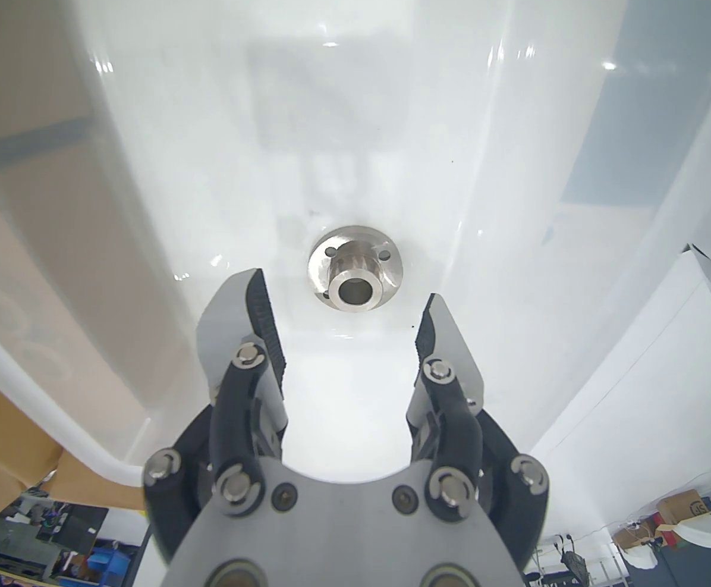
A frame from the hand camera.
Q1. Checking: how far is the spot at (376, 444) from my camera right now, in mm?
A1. 308 mm

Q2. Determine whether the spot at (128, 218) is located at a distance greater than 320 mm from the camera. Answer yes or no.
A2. No

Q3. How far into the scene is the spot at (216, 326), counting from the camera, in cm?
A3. 9.4 cm

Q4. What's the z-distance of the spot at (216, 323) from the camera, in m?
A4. 0.094 m

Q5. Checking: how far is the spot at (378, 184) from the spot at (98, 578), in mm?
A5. 6204 mm

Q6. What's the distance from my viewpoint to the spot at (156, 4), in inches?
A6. 3.9 in

